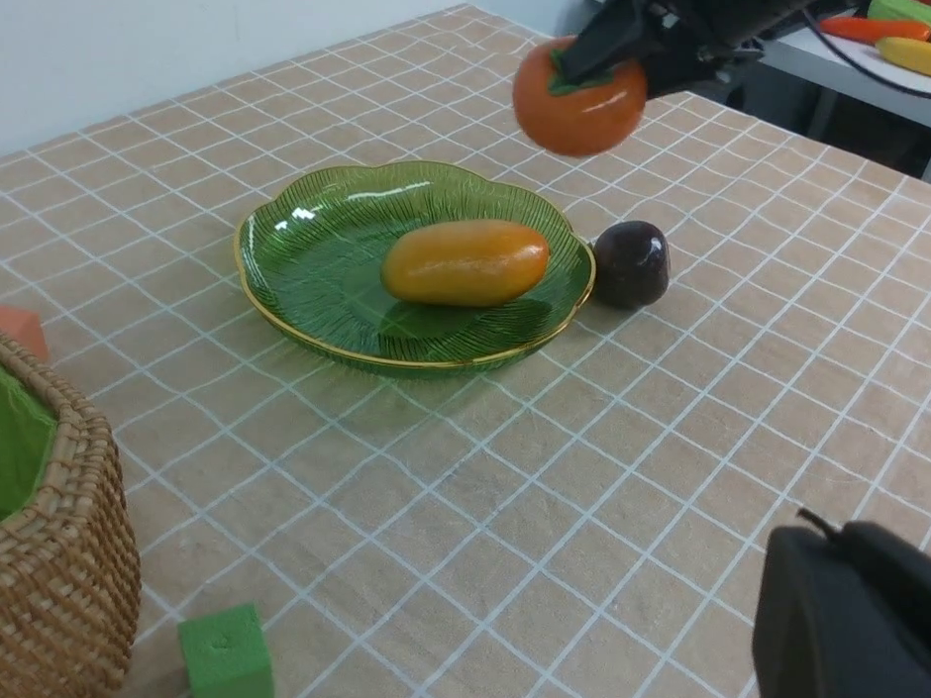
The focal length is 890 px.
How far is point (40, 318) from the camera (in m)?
0.597
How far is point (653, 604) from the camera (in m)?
0.481
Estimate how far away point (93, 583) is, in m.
0.361
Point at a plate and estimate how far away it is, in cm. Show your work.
Position in the image: (315, 238)
Endpoints: (241, 283), (593, 254)
Size in pixels = √((593 - 241)² + (283 - 254)²) = 353 px
True size ≈ 24.7 cm
Distance = focal length · true size / size in pixels = 890 · 24.7 / 353 = 62.3 cm
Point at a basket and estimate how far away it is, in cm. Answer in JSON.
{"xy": [2, 632], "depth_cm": 32.5}
